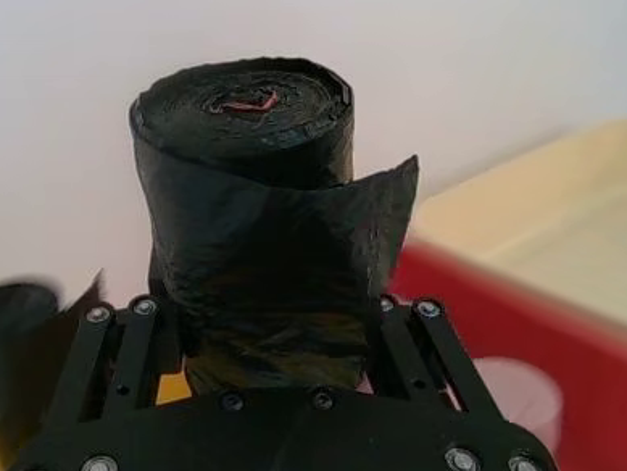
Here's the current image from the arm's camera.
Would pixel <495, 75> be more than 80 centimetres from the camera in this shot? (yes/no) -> no
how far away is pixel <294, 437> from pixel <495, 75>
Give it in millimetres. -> 560 millimetres
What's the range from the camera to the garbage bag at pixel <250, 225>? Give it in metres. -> 0.127 metres
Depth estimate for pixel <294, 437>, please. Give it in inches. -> 4.3 inches
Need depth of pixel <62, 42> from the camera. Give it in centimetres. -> 35.4 centimetres
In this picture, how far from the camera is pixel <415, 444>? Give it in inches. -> 4.3 inches
